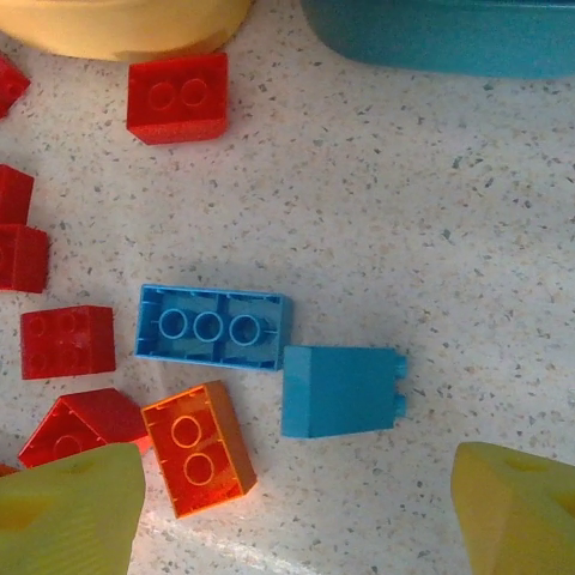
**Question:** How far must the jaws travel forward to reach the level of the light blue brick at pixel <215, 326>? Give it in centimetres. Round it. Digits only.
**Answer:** 11

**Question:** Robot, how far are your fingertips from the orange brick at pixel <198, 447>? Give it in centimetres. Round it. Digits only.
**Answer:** 12

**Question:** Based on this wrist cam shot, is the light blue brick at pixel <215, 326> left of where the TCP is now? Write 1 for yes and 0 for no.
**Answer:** 1

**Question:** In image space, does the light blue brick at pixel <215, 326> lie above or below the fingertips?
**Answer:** above

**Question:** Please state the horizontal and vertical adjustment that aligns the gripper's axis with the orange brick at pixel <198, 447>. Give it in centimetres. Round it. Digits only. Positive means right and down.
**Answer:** (-4, 7)

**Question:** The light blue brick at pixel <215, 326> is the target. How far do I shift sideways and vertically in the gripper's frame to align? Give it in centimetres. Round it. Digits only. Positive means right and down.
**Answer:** (-3, 3)

